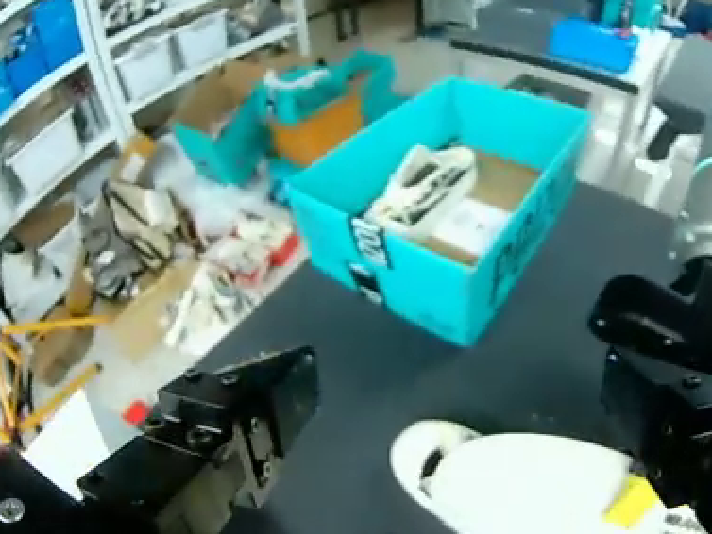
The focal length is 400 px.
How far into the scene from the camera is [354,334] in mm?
539

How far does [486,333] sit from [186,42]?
1.85 metres

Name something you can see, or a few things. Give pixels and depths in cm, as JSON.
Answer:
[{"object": "shoebox", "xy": [476, 293], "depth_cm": 41.5}]

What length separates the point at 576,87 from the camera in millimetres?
1118

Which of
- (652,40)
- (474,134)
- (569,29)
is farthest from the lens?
(652,40)

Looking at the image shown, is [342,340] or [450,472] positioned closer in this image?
[450,472]

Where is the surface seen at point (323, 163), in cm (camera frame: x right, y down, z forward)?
(-5.1, -15.1, 58.1)

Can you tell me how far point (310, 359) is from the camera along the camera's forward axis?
11.0cm

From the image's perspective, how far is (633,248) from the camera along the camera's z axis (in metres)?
0.54

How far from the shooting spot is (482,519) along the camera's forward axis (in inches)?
7.75

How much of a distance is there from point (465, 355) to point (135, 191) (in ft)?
5.27

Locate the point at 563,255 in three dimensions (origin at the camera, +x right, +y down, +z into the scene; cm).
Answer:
(31.7, -1.2, 55.6)

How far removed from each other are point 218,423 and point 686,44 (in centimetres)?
227.7

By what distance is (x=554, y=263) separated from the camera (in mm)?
550

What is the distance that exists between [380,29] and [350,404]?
154.54 inches

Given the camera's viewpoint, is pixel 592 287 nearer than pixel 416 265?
No

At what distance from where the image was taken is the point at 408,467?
0.36 metres

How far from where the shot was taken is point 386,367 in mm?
499
